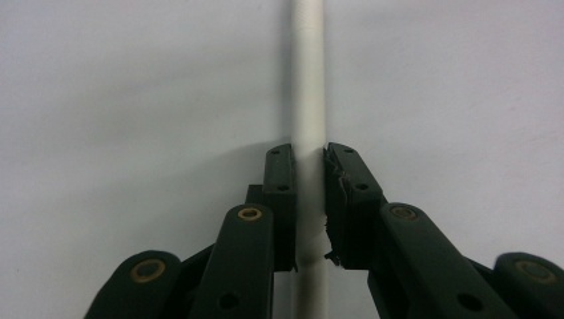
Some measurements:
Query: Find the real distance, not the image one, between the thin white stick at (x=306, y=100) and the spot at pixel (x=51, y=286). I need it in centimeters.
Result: It's about 12.3 centimeters.
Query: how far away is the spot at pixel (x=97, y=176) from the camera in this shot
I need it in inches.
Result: I'd say 4.7 inches.
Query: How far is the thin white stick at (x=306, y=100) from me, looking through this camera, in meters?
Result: Maybe 0.097 meters.
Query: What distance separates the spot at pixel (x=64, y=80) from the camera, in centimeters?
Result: Estimated at 12.6 centimeters.
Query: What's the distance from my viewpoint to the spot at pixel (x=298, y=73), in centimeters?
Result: Close to 9.9 centimeters.
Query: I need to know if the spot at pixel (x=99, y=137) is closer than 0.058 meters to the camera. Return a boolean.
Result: False
